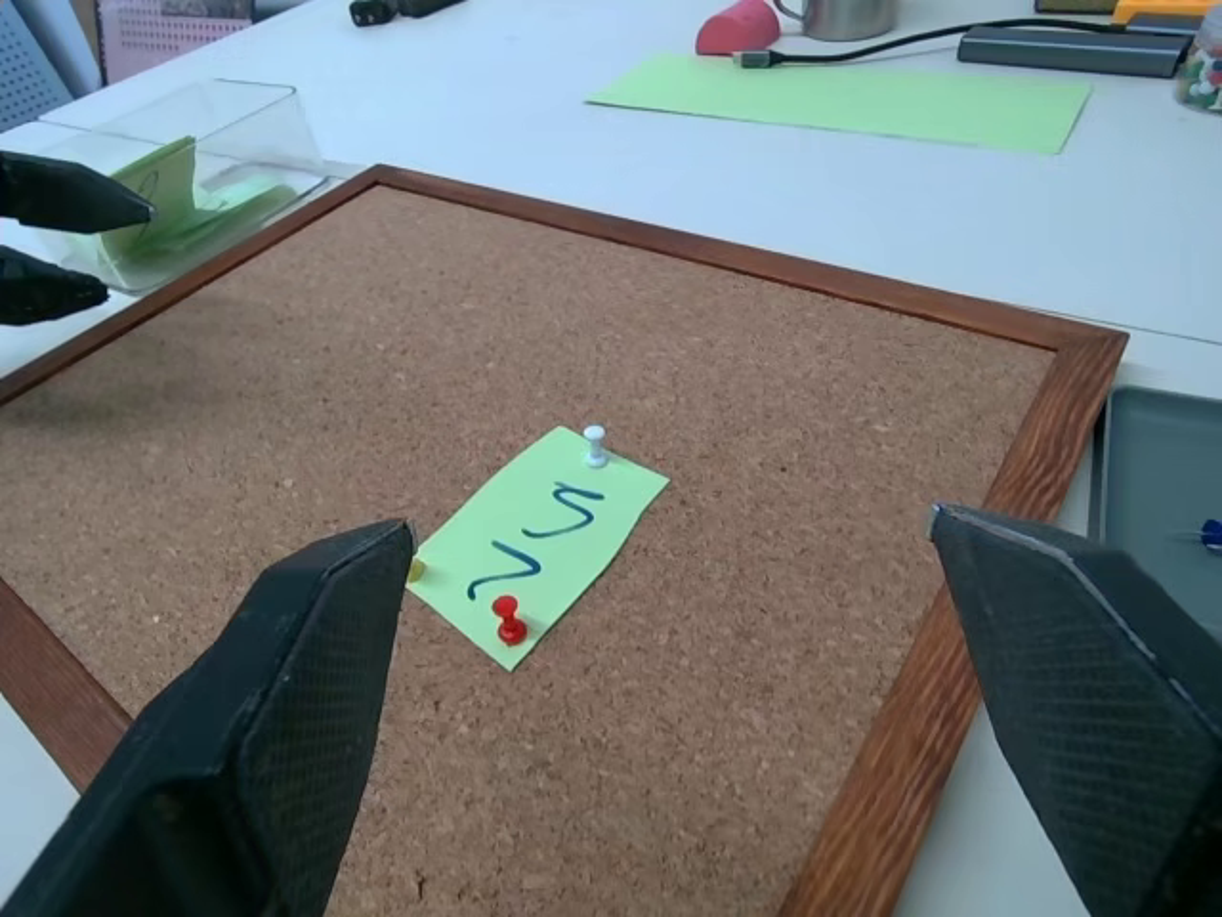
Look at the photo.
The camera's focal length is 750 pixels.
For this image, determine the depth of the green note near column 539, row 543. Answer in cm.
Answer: 22.0 cm
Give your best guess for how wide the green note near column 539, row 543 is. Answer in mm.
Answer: 66 mm
